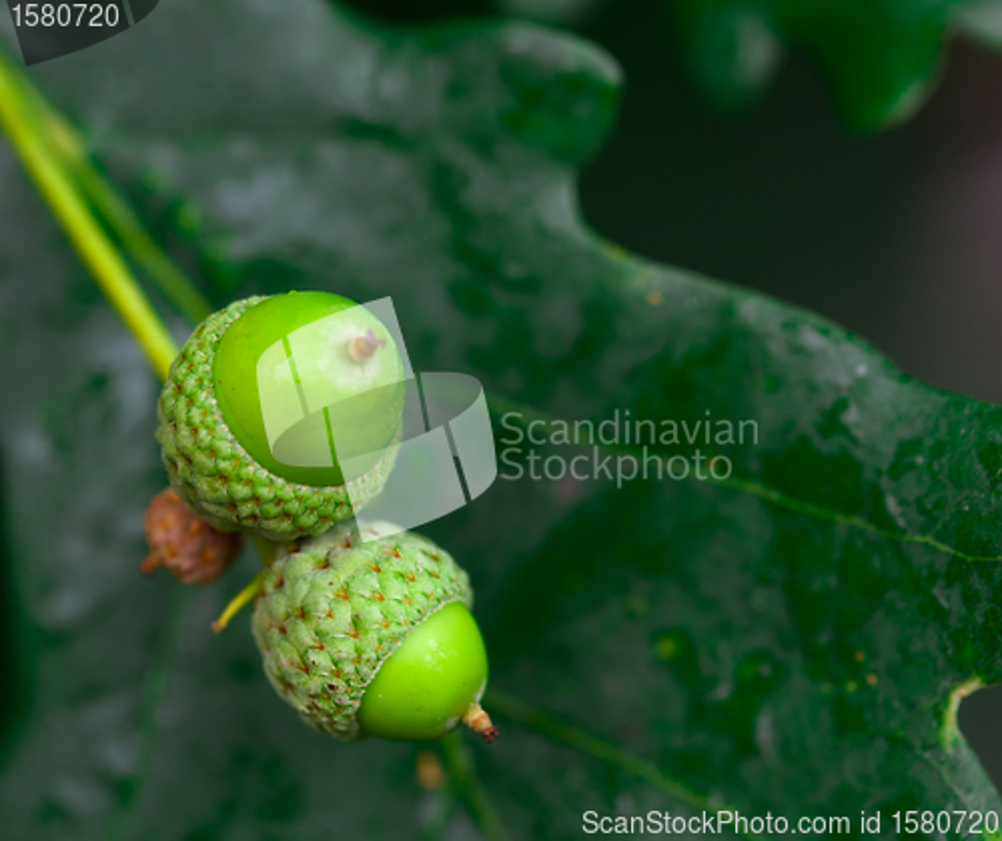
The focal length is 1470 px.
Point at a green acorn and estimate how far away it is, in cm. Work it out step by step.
Position in the image: (293, 395)
Edges: (193, 509), (373, 317)
Size in pixels = sqrt((373 - 193)**2 + (509 - 317)**2) = 263 px
Actual size ~ 1.7 cm
Depth = focal length * actual size / size in pixels = 1470 * 1.7 / 263 = 9.5 cm
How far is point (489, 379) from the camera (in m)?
0.122
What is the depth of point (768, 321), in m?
0.110
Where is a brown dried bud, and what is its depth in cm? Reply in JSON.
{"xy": [187, 543], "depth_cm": 10.1}
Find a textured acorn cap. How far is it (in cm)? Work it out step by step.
Position in the image: (229, 461)
Edges: (167, 379), (317, 533)
Size in pixels = sqrt((317 - 167)**2 + (533 - 379)**2) = 215 px
Actual size ~ 1.4 cm
Depth = focal length * actual size / size in pixels = 1470 * 1.4 / 215 = 9.6 cm
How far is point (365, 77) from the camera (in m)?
0.127
